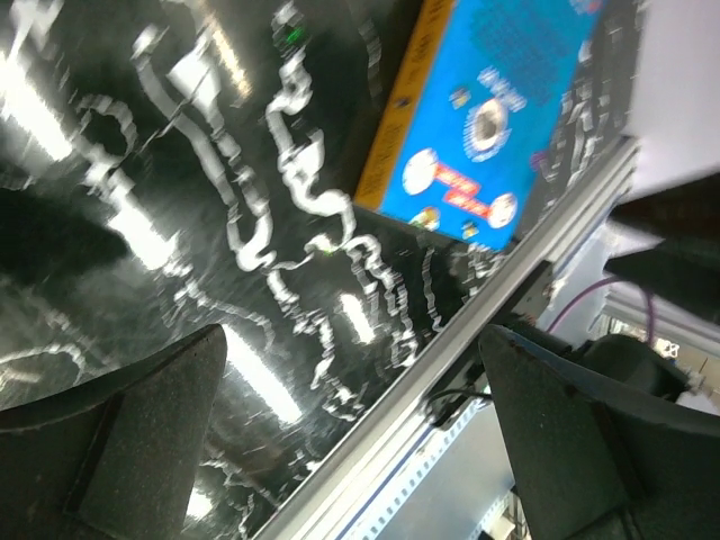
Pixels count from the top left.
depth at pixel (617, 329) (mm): 742
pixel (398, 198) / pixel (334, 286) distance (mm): 63
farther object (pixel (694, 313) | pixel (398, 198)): pixel (694, 313)
